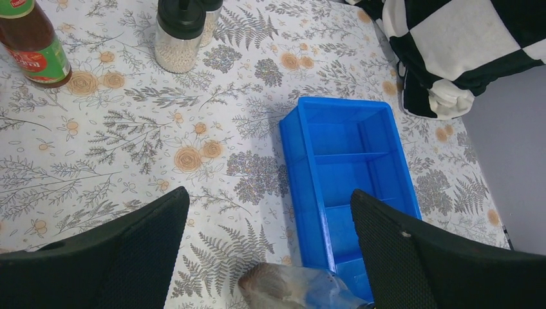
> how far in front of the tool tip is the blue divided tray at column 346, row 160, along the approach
approximately 9.6 inches
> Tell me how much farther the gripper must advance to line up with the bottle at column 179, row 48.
approximately 11.4 inches
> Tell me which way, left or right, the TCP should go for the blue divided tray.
right
